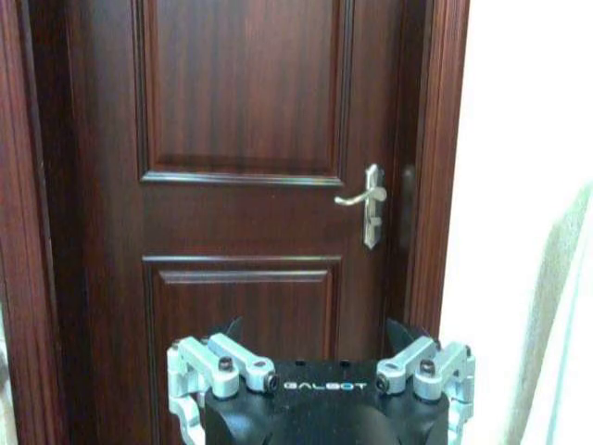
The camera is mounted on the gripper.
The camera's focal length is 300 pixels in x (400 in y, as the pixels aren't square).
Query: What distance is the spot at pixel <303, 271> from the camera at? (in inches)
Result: 28.6 inches
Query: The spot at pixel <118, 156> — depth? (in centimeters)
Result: 65.1 centimeters
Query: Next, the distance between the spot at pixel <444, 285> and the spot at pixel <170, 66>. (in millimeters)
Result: 677 millimeters
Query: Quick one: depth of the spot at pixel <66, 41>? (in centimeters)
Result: 59.8 centimeters
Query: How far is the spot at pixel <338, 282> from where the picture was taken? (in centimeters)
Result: 74.0 centimeters
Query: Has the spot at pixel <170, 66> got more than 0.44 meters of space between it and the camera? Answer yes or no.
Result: Yes
